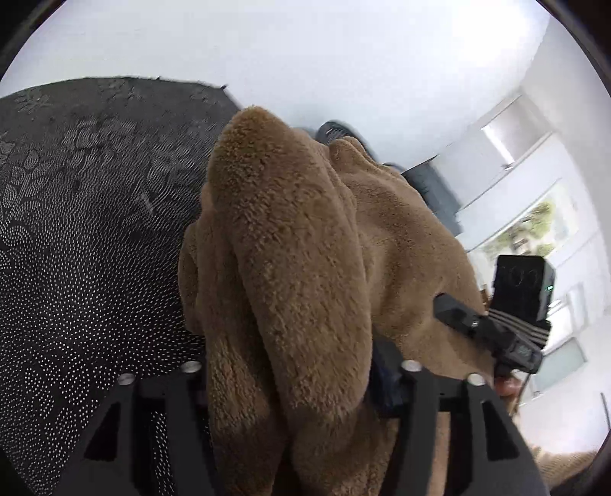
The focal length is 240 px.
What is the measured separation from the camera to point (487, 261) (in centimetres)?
234.0

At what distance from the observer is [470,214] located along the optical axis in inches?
88.94

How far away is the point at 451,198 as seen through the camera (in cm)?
227.0

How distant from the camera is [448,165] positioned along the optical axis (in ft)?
7.249

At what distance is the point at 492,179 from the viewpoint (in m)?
1.973

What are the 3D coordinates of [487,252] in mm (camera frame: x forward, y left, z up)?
(2307, -2321, 101)

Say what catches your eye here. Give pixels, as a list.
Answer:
- black dotted tablecloth (83, 237)
- brown fleece garment (297, 275)

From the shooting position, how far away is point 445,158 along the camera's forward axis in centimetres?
219.9

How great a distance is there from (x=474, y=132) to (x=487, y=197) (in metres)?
0.781

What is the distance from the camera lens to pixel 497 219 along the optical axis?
208.5 cm

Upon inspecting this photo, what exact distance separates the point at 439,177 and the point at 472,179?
433 millimetres

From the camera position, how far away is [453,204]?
2.271m

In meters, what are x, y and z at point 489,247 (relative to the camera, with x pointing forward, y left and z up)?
(2.277, -2.340, 0.153)
